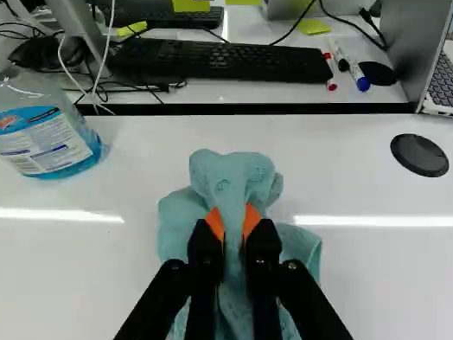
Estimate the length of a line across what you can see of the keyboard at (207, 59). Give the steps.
Real size: about 42.5 cm
Endpoints: (113, 56), (327, 64)
Size in the image = sqrt((327 - 113)^2 + (64 - 56)^2) = 214 px
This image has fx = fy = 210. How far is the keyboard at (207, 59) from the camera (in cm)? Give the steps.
Distance from the camera = focal length * real size / size in the image = 210 * 42.5 / 214 = 41.7 cm
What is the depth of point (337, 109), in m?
0.395
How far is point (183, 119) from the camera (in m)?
0.369
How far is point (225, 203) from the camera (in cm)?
13.2
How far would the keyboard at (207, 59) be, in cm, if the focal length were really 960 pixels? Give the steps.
Distance from the camera = focal length * real size / size in the image = 960 * 42.5 / 214 = 190.7 cm
